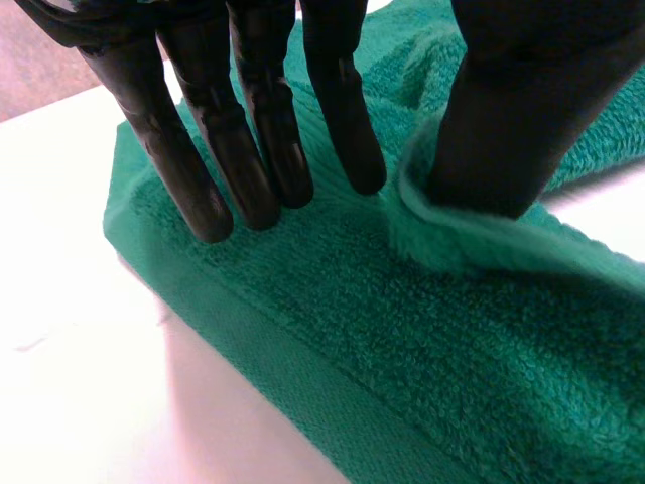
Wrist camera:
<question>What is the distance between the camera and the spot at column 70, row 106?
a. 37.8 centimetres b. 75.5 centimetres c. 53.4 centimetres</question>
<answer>c</answer>
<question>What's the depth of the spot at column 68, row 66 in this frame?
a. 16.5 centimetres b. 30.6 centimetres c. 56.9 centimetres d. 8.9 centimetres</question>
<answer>c</answer>
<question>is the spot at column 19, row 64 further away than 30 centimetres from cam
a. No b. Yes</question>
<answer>b</answer>
